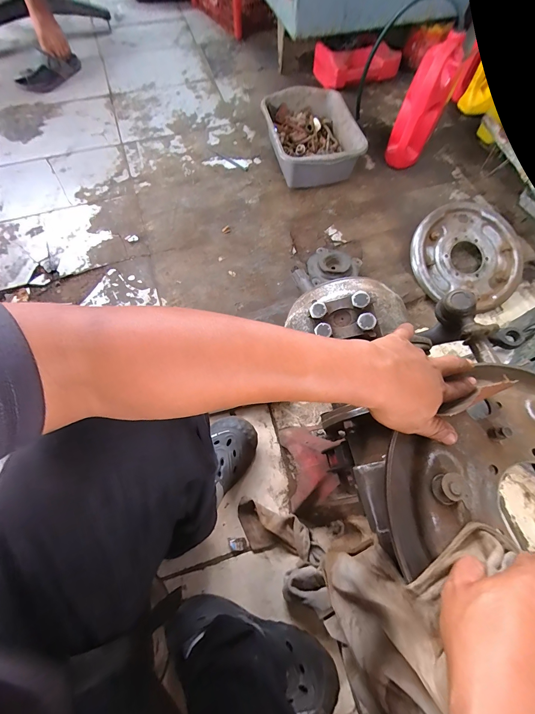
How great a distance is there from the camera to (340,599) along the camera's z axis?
0.387 meters

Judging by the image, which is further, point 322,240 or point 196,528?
point 322,240

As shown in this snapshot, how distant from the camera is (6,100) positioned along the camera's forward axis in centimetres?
88.8

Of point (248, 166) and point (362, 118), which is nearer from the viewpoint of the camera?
point (248, 166)

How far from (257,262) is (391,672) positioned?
0.767 m

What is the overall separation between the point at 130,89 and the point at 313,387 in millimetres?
1208

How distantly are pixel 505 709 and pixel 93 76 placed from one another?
1.386 meters

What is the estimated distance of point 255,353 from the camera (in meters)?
0.203

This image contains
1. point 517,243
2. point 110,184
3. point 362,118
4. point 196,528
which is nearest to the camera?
point 196,528

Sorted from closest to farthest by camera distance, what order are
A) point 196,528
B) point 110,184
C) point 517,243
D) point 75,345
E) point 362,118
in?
point 75,345 < point 196,528 < point 517,243 < point 110,184 < point 362,118

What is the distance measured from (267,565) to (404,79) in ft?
4.805

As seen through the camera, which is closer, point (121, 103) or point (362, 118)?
point (121, 103)

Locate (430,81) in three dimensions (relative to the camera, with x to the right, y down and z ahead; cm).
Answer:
(38.2, -64.5, 69.9)

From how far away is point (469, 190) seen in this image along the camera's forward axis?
0.881 metres

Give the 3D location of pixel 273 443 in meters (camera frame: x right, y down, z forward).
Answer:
(0.013, 0.190, 0.656)

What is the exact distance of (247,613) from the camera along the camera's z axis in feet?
1.687

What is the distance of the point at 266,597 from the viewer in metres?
0.543

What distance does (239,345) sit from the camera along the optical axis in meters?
0.201

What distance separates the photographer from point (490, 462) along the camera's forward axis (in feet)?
0.978

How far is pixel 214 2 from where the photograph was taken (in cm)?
92.5

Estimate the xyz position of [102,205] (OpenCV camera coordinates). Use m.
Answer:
(-0.468, -0.429, 0.847)

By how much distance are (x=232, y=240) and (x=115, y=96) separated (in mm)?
613

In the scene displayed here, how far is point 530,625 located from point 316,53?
1.322m
